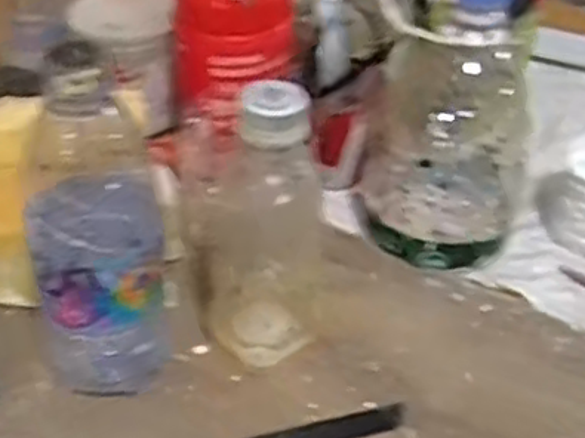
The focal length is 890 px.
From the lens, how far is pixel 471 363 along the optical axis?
0.515 meters

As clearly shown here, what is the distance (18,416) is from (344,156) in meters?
0.286

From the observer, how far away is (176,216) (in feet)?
1.818

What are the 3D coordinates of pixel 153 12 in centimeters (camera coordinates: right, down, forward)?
(-10.3, -15.2, 66.4)

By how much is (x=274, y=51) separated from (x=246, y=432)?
26.4 cm

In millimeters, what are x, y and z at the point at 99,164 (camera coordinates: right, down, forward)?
(-87, -24, 399)

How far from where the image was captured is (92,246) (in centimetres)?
40.8

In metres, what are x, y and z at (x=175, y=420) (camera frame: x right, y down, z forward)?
(-0.063, 0.109, 0.473)

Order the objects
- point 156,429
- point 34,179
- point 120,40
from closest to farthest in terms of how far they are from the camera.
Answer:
1. point 34,179
2. point 156,429
3. point 120,40

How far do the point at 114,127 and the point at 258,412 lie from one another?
179mm

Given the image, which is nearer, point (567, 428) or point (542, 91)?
point (567, 428)

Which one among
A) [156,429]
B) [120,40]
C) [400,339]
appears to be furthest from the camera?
[120,40]

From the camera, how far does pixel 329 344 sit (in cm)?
51.4

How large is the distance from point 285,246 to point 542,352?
0.180 m

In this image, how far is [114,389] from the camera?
48.0 centimetres

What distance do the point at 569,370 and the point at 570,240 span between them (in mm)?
126

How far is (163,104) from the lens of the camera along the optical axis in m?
0.664

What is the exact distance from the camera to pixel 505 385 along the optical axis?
0.503 meters

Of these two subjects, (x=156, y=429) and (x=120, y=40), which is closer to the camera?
(x=156, y=429)

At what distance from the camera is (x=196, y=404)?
483mm

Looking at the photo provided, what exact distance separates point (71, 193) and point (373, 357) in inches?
8.07

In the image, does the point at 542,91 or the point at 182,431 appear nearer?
the point at 182,431

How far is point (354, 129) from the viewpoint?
0.618m
